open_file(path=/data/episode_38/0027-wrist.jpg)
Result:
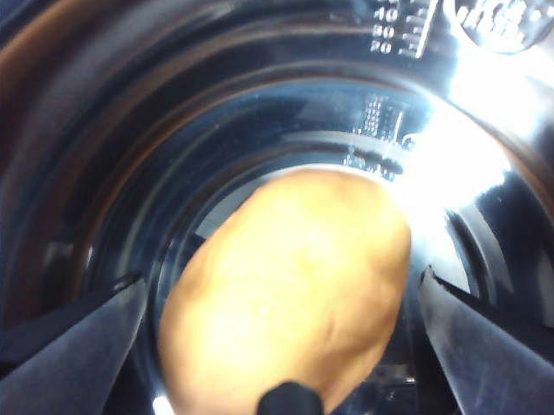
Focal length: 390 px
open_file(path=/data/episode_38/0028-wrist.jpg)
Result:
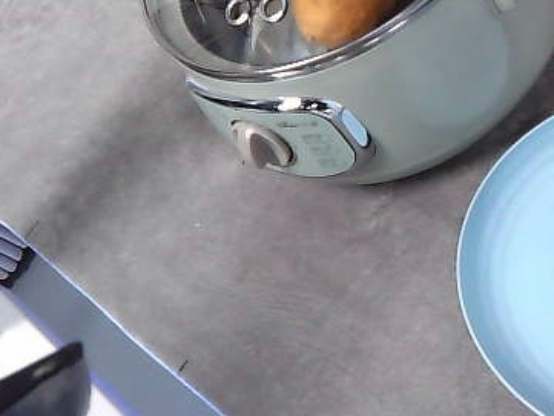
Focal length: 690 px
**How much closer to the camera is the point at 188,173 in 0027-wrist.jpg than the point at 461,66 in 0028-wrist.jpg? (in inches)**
8.0 inches

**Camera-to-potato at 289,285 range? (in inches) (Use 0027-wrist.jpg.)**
about 3.5 inches

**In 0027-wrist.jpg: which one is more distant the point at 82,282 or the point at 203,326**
the point at 82,282

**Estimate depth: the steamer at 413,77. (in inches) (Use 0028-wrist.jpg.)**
about 13.9 inches

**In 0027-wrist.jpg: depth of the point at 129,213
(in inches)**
about 5.9 inches

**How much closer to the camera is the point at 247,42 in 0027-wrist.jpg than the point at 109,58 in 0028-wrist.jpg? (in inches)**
22.0 inches

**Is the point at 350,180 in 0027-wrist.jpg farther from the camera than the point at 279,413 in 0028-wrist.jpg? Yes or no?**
no

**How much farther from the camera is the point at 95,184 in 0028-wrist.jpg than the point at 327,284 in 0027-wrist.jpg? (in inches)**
20.2 inches

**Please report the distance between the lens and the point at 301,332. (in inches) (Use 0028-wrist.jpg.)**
about 17.4 inches

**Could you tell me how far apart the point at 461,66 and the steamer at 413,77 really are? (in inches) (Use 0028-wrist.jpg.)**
about 1.1 inches

